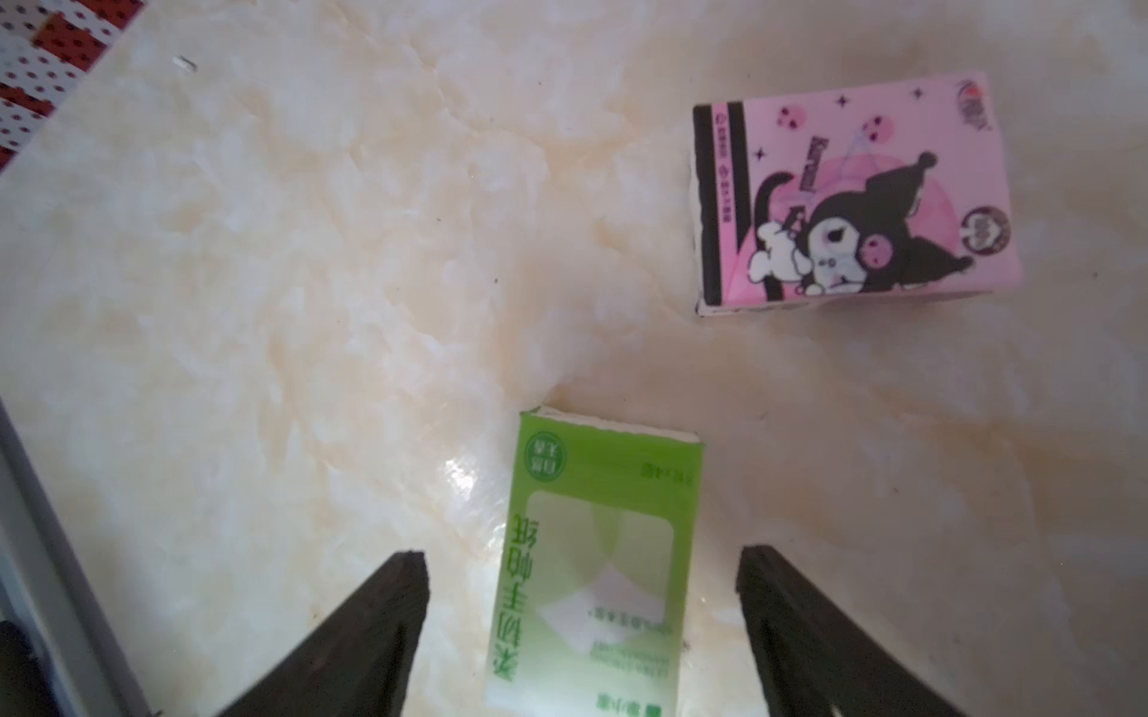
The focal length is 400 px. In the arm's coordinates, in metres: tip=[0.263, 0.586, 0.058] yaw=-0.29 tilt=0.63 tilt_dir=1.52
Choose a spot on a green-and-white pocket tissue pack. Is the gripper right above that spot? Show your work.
Green-and-white pocket tissue pack: pixel (596, 560)
Where the gripper would land: (584, 569)
Error right in the picture: about 0.003 m
Error up in the picture: about 0.002 m
Picture right, in the arm's axes = (cos(yaw), sin(yaw)) = (cos(-0.29), sin(-0.29)) = (0.958, -0.286)
Picture up, in the arm's axes = (-sin(yaw), cos(yaw)) = (0.286, 0.958)
Move = error right * picture right + error up * picture up = 0.003 * (0.958, -0.286) + 0.002 * (0.286, 0.958) = (0.003, 0.001) m
New position = tip + move = (0.263, 0.586) + (0.003, 0.001) = (0.266, 0.587) m
Distance to move = sqrt(0.003^2 + 0.001^2) = 0.003 m
Lined up (within 0.02 m)? 0.003 < 0.02, so yes
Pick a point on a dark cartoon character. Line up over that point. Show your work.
Dark cartoon character: pixel (850, 198)
Where the gripper would land: (584, 569)
Error right in the picture: about 0.069 m
Error up in the picture: about 0.087 m
Picture right, in the arm's axes = (cos(yaw), sin(yaw)) = (cos(-0.29), sin(-0.29)) = (0.958, -0.286)
Picture up, in the arm's axes = (-sin(yaw), cos(yaw)) = (0.286, 0.958)
Move = error right * picture right + error up * picture up = 0.069 * (0.958, -0.286) + 0.087 * (0.286, 0.958) = (0.091, 0.064) m
New position = tip + move = (0.263, 0.586) + (0.091, 0.064) = (0.354, 0.650) m
Distance to move = sqrt(0.091^2 + 0.064^2) = 0.111 m
Lined up before the move (within 0.02 m)? 0.111 >= 0.02, so no
